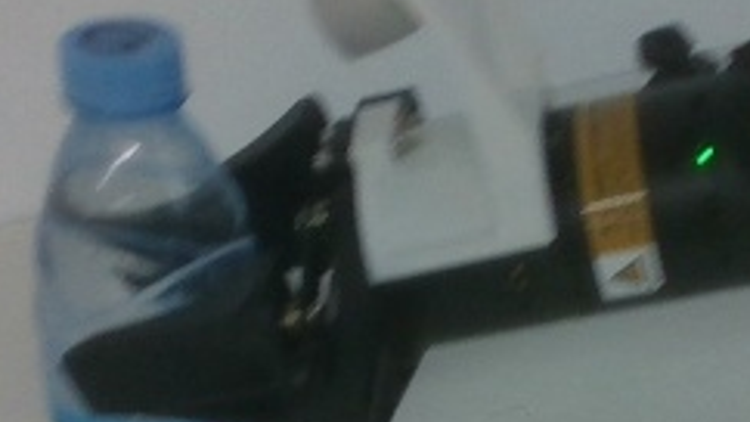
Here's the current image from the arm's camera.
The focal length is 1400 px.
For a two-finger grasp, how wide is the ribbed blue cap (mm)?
29 mm
